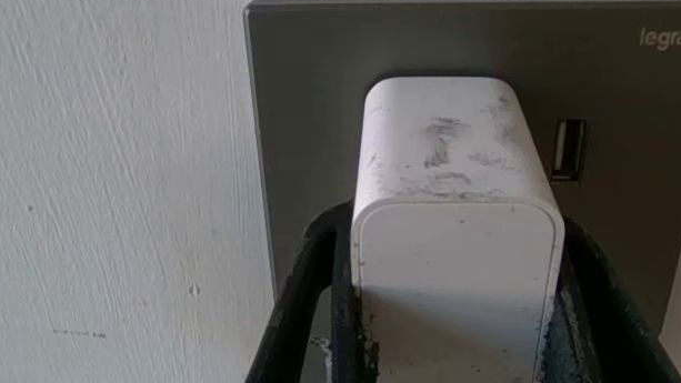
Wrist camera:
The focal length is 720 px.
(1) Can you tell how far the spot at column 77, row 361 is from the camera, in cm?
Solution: 18cm
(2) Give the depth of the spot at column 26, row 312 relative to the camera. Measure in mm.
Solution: 179mm
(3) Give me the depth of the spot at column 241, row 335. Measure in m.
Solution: 0.18m
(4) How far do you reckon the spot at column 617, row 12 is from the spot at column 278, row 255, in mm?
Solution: 84mm
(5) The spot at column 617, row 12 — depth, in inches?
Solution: 5in
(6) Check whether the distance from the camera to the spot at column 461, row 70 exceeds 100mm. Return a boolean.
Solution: True
